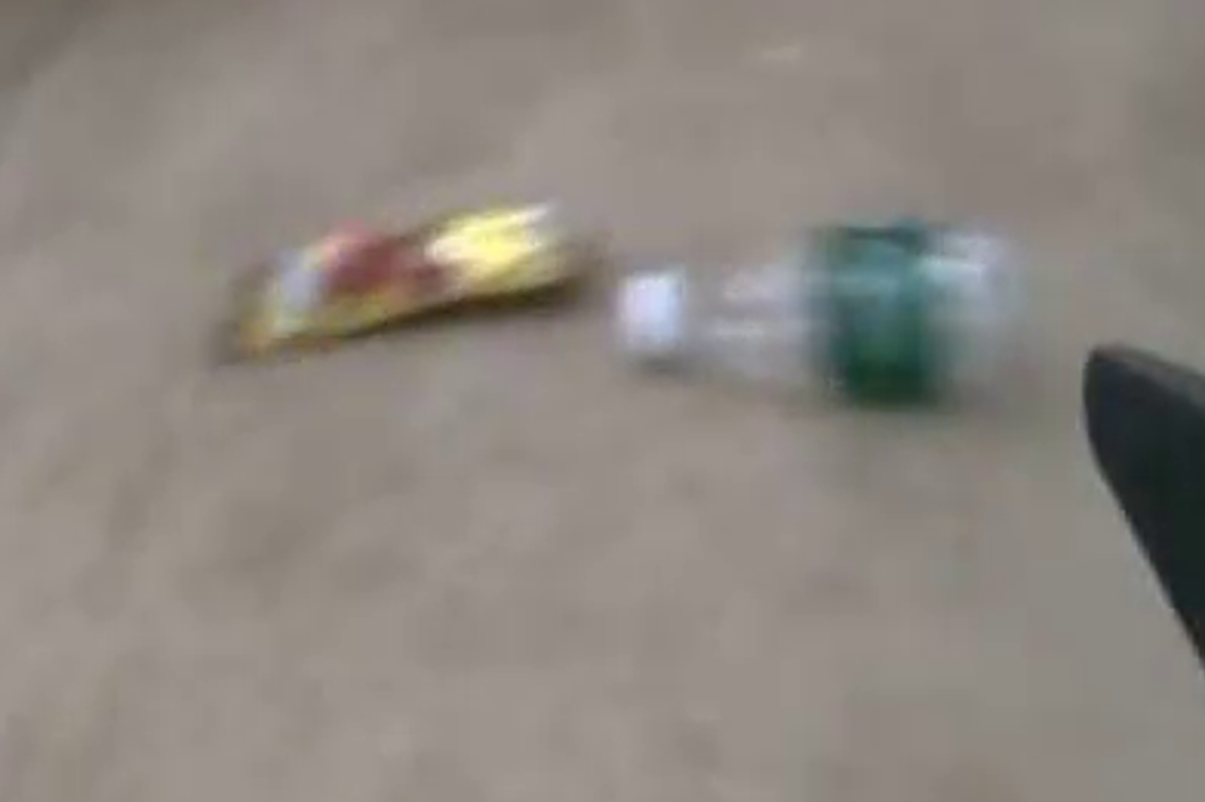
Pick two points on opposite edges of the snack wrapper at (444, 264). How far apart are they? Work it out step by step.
True span ~ 19.7 cm
Endpoints: (232, 306), (579, 238)
Span in pixels = sqrt((579 - 232)**2 + (306 - 238)**2) = 354 px
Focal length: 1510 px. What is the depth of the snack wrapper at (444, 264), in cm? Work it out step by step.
Distance = focal length * true span / span in pixels = 1510 * 19.7 / 354 = 84.0 cm
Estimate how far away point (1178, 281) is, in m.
0.719
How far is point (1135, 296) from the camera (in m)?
0.719
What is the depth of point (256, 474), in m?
0.757
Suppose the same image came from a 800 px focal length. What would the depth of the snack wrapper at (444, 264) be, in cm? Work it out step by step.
Distance = focal length * true span / span in pixels = 800 * 19.7 / 354 = 44.5 cm
